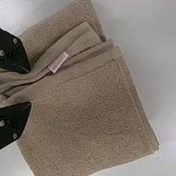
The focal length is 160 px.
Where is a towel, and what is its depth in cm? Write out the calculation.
Location: (86, 117)
Opposite edges: (25, 29), (109, 166)
Size in the image = √((109 - 25)² + (166 - 29)²) = 161 px
True size ≈ 21.6 cm
Distance from the camera = focal length · true size / size in the image = 160 · 21.6 / 161 = 21.5 cm
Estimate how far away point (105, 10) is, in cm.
21.6
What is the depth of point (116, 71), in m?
0.196
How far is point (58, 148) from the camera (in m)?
0.222
